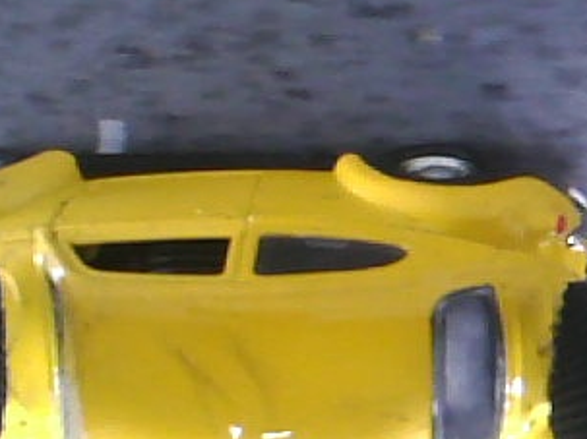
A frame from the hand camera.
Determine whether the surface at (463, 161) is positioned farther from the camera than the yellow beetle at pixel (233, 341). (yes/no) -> Yes
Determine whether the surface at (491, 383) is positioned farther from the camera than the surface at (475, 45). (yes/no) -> No
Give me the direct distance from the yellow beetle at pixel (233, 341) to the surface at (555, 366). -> ~4.2 centimetres
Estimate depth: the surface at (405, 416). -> ~11.4 centimetres
